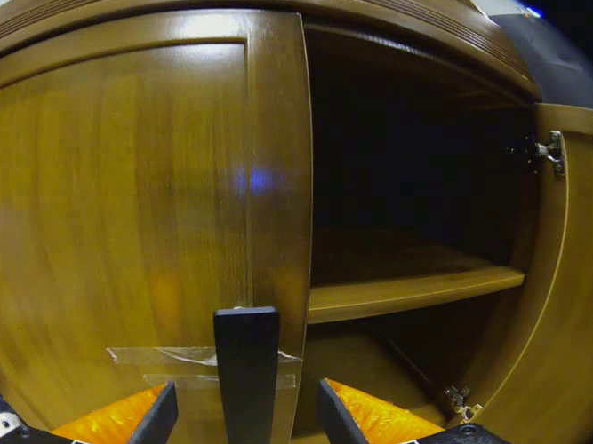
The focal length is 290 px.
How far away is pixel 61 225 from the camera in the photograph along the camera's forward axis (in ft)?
0.348

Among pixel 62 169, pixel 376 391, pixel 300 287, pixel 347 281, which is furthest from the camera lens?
pixel 376 391

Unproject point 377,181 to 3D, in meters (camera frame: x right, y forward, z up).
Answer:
(0.135, 0.459, 0.079)

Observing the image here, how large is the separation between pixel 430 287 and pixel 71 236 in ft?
0.795

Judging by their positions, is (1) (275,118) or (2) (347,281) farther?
(2) (347,281)

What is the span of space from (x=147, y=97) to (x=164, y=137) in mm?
26

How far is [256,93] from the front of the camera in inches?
4.97

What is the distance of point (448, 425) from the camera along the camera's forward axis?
267 millimetres

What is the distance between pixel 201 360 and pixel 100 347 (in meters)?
0.064

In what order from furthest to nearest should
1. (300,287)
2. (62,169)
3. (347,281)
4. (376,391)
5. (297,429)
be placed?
(376,391) > (297,429) > (347,281) > (300,287) > (62,169)

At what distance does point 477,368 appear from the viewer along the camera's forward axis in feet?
0.841

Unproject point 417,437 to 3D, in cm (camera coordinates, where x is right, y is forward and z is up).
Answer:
(5.0, 6.9, -8.6)

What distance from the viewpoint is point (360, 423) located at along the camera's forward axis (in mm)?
85

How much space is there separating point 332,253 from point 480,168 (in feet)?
0.710

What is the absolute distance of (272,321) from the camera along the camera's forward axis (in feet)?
0.417

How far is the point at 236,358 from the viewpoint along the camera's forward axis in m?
0.125

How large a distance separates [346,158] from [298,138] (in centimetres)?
31.8

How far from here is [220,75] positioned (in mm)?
118

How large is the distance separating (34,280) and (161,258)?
80mm

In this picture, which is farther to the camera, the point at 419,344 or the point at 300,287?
the point at 419,344

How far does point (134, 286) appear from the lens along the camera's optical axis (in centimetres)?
12.5

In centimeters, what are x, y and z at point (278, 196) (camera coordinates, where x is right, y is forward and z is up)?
(-0.8, 14.0, 1.4)

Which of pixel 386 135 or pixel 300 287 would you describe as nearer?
pixel 300 287
